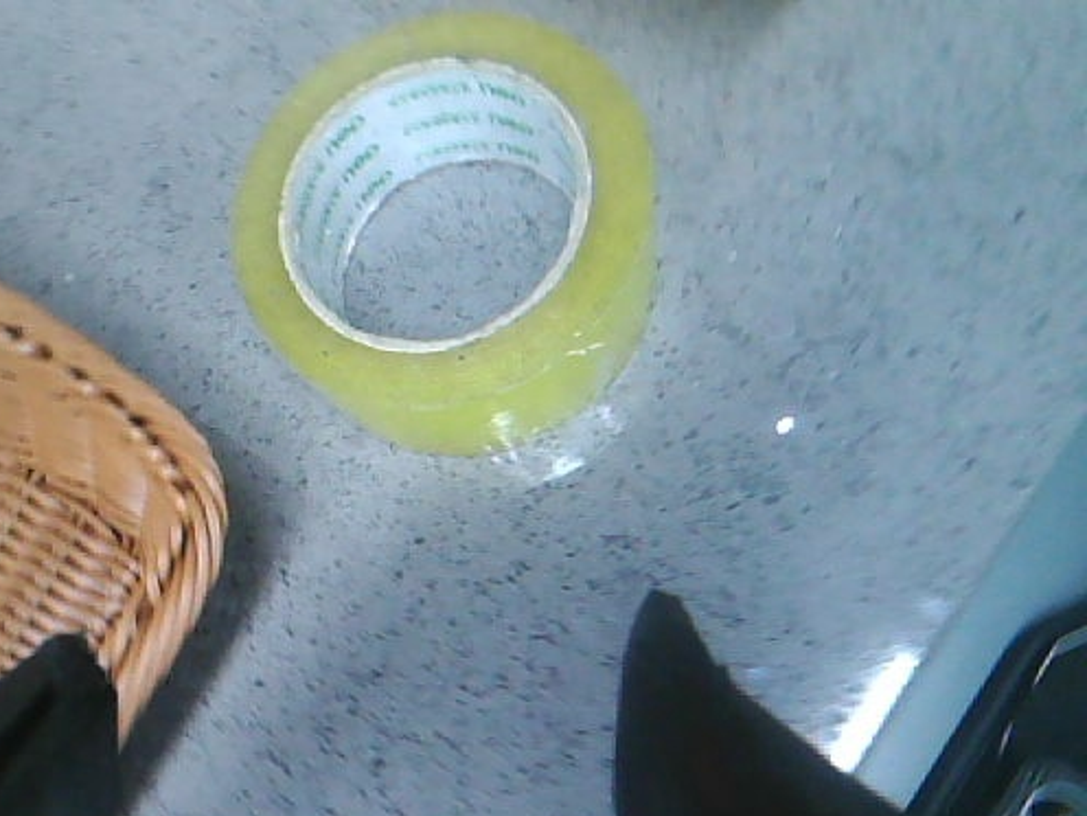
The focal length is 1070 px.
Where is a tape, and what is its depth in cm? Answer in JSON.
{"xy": [445, 88], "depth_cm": 29.3}
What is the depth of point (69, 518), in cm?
32.1
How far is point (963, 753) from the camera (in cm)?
25.2
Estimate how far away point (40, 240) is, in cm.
36.5
